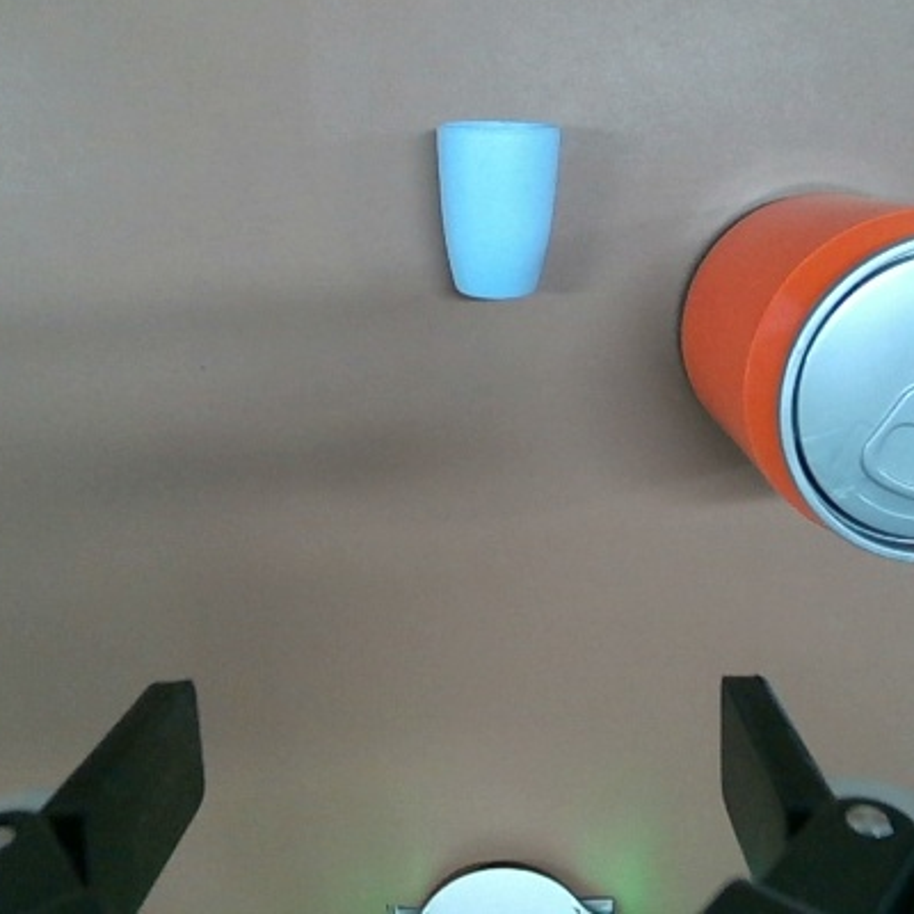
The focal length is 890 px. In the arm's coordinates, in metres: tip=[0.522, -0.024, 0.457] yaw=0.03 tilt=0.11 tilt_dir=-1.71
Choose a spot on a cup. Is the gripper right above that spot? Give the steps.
Cup: at (496, 165)
Where the gripper would land: (509, 309)
Gap right in the image ≈ -0.004 m
Gap up in the image ≈ 0.097 m
Image right, in the arm's axes = (cos(yaw), sin(yaw)) = (cos(0.03), sin(0.03)) = (1.000, 0.030)
Image up, in the arm's axes = (-sin(yaw), cos(yaw)) = (-0.030, 1.000)
Move = gap right × image right + gap up × image up = -0.004 × (1.000, 0.030) + 0.097 × (-0.030, 1.000) = (-0.007, 0.097) m
Target = tip + move = (0.522, -0.024) + (-0.007, 0.097) = (0.515, 0.073) m
Distance to move = √((-0.007)² + 0.097²) = 0.097 m
Lined up (within 0.02 m)? 0.097 ≥ 0.02, so no
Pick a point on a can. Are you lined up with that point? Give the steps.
Can: at (908, 364)
Where the gripper would land: (509, 309)
Gap right in the image ≈ 0.193 m
Gap up in the image ≈ 0.002 m
Image right, in the arm's axes = (cos(yaw), sin(yaw)) = (cos(0.03), sin(0.03)) = (1.000, 0.030)
Image up, in the arm's axes = (-sin(yaw), cos(yaw)) = (-0.030, 1.000)
Move = gap right × image right + gap up × image up = 0.193 × (1.000, 0.030) + 0.002 × (-0.030, 1.000) = (0.193, 0.008) m
Target = tip + move = (0.522, -0.024) + (0.193, 0.008) = (0.715, -0.016) m
Distance to move = √(0.193² + 0.008²) = 0.193 m
Lined up (within 0.02 m)? 0.193 ≥ 0.02, so no
